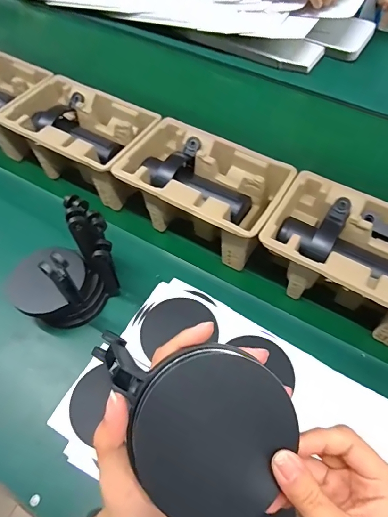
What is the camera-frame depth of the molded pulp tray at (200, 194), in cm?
57.0
